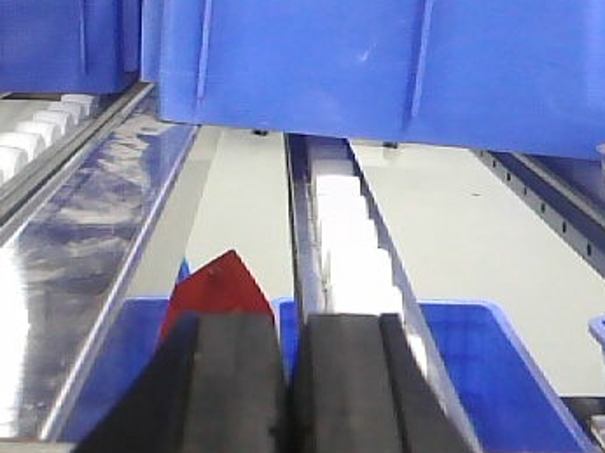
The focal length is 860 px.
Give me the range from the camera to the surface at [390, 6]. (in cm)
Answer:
39.8 cm
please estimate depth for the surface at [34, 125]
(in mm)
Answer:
554 mm
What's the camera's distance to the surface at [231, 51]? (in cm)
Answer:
40.6 cm
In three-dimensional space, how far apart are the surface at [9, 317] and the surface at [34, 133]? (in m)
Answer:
0.322 m
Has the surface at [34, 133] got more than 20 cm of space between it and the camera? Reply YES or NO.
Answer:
YES
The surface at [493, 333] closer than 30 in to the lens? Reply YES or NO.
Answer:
NO
